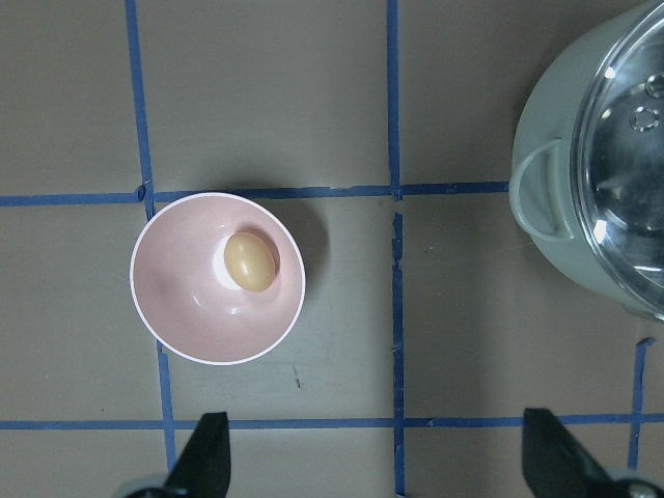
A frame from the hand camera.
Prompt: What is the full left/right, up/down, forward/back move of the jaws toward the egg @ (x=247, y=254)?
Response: left: 95 millimeters; up: 22 millimeters; forward: 284 millimeters

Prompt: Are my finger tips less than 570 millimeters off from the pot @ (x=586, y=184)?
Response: yes

